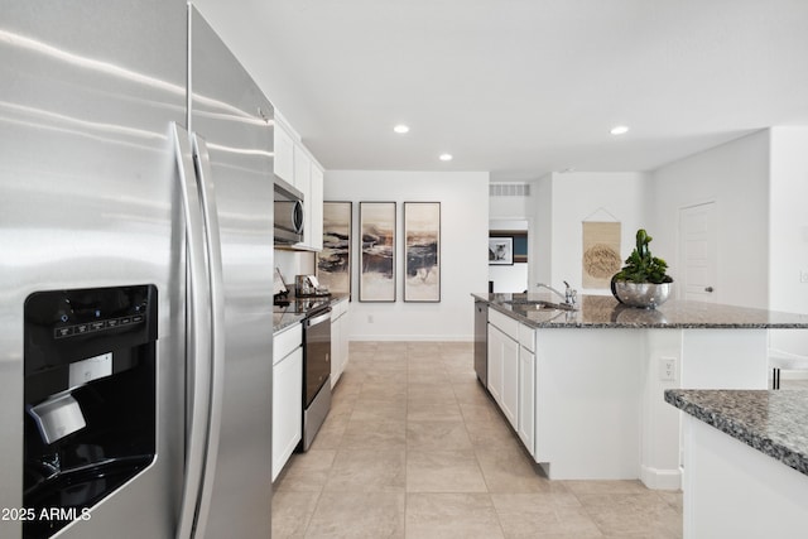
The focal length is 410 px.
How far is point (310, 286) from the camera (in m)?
4.082
